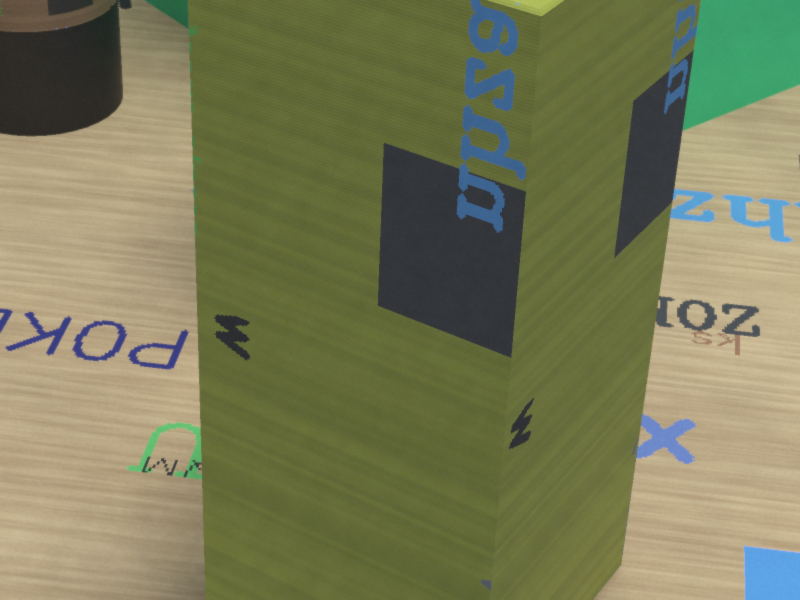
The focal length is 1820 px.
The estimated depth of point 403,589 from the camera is 40 cm.
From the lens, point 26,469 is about 49 cm away.
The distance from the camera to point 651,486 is 49 cm.
